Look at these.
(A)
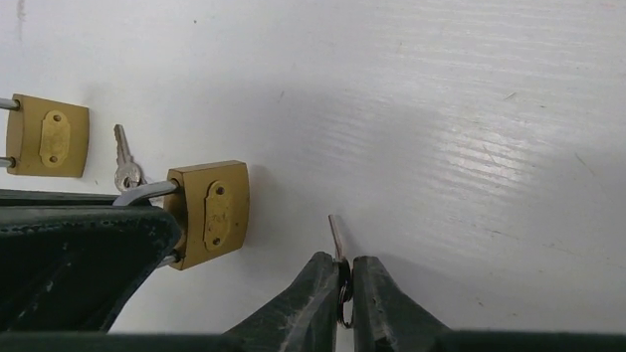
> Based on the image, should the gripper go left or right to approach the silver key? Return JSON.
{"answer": "left"}
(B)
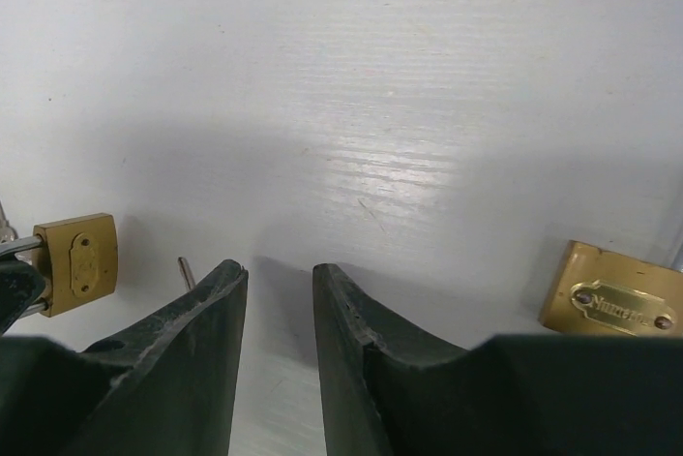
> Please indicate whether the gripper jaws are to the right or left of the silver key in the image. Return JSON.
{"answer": "right"}
